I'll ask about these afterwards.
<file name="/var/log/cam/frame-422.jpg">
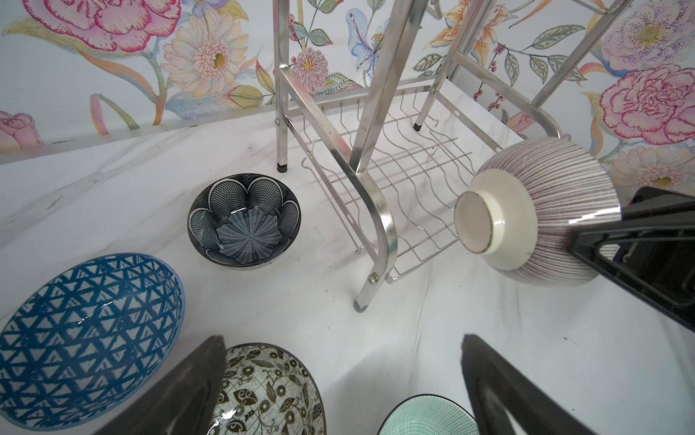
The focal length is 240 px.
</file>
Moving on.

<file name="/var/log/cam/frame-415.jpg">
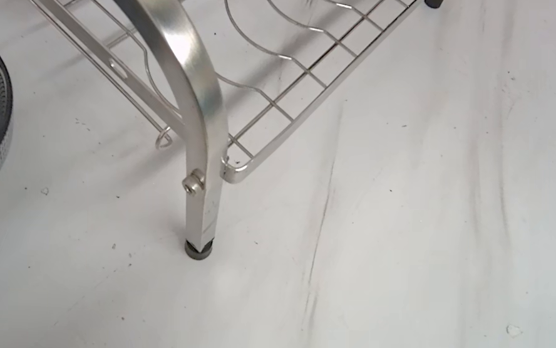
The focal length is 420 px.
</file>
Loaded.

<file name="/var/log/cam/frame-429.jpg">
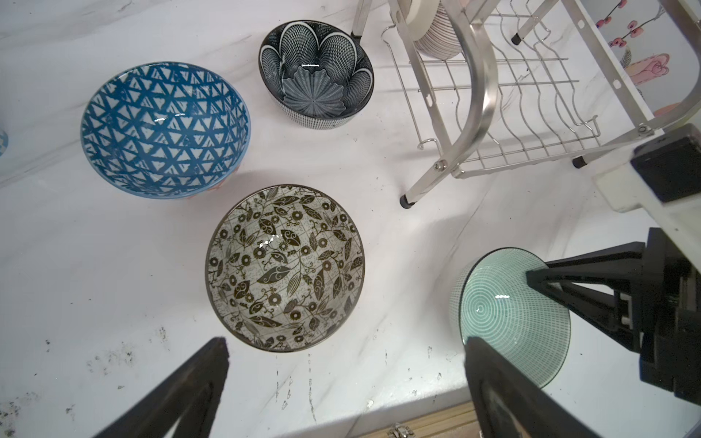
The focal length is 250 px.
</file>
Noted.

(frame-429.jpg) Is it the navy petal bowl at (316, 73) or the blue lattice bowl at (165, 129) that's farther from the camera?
The navy petal bowl
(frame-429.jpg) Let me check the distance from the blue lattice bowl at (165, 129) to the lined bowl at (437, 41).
28.2 cm
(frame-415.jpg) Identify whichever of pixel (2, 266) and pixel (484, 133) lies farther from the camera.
Pixel (484, 133)
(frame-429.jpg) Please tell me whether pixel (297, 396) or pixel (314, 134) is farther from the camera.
Pixel (314, 134)
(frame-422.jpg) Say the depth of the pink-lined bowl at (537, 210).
16.1 cm
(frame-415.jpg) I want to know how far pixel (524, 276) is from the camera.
29.4 cm
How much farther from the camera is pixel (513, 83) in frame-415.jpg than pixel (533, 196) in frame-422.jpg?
21.8 cm
